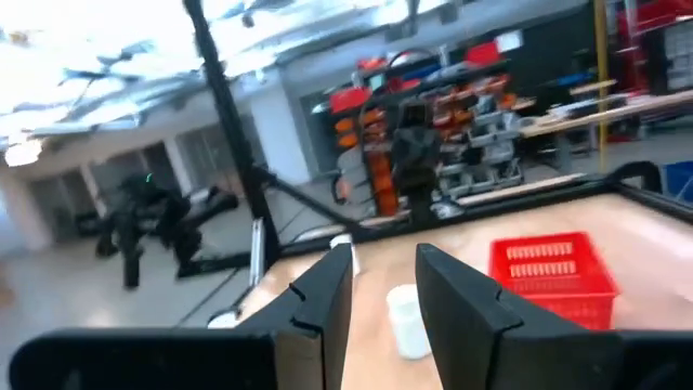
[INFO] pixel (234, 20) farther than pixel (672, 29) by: 201.3 cm
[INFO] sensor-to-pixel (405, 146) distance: 56.3 cm
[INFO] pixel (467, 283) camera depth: 7.5 cm
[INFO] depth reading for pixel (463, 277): 7.9 cm
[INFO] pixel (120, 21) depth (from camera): 312.2 cm
